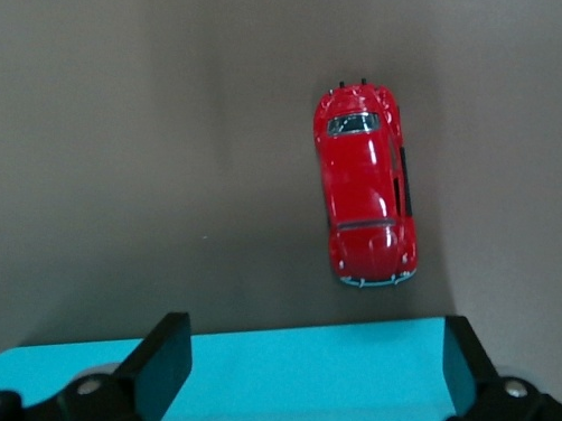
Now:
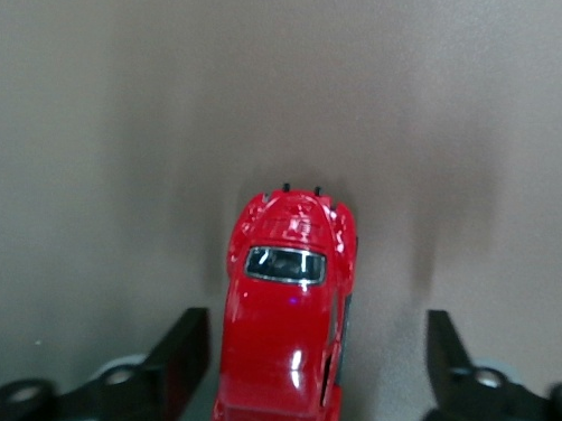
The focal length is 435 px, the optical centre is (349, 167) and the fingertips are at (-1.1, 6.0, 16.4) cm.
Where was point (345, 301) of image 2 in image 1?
[399, 150]
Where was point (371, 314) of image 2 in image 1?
[422, 157]
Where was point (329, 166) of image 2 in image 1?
[367, 62]
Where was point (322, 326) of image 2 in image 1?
[385, 157]
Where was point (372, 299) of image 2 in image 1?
[420, 146]
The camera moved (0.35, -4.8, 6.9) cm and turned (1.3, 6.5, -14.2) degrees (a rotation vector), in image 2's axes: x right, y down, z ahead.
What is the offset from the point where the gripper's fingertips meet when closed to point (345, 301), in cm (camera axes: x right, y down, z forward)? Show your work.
In image 1: (399, 150)
Lens distortion: small
Without the rotation = (399, 150) rotated by (-1.3, -6.5, 14.2) degrees = (351, 166)
Shift in y = 166 - 301 = -135 px
Pixels from centre = 166 - 167 = -1 px
Depth = (focal length * move down - pixels from centre * move ahead) / shift = (435 * (-4.8) - (-1) * 6.9) / (-135) = (-2088 - (-6.9)) / (-135) = -2081.1 / (-135) = 15.4 cm
Right of the camera = (x - centre x) * depth / focal length = (345 - 349) * 15.4 / 435 = -0.1 cm
Down from the camera = (y - centre y) * depth / focal length = (301 - 167) * 15.4 / 435 = 4.7 cm
Offset = (right, down, depth) - fingertips = (-0.1, 4.7, 15.4) - (-1.1, 6.0, 16.4) = (1.0, -1.3, -1.0) cm
If I closed now, would that point be between the fingertips? maybe
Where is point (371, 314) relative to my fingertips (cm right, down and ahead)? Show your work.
In image 1: (422, 157)
Lens distortion: small
Without the rotation = (422, 157) rotated by (-1.3, -6.5, 14.2) degrees = (372, 179)
Shift in y = 179 - 314 = -135 px
Pixels from centre = 179 - 167 = 12 px
Depth = (focal length * move down - pixels from centre * move ahead) / shift = (435 * (-4.8) - 12 * 6.9) / (-135) = (-2088 - 82.8) / (-135) = -2170.8 / (-135) = 16.1 cm
Right of the camera = (x - centre x) * depth / focal length = (371 - 349) * 16.1 / 435 = 0.8 cm
Down from the camera = (y - centre y) * depth / focal length = (314 - 167) * 16.1 / 435 = 5.4 cm
Offset = (right, down, depth) - fingertips = (0.8, 5.4, 16.1) - (-1.1, 6.0, 16.4) = (1.9, -0.6, -0.3) cm
If I closed now, would that point be between the fingertips? yes
